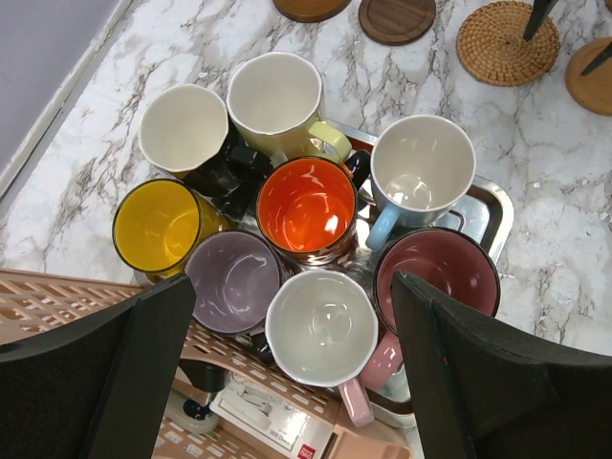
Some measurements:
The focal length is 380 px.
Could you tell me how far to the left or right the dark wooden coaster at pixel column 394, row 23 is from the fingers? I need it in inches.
4.4 right
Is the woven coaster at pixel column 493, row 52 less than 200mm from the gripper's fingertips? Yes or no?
no
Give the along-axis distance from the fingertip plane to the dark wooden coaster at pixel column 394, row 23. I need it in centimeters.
38.9
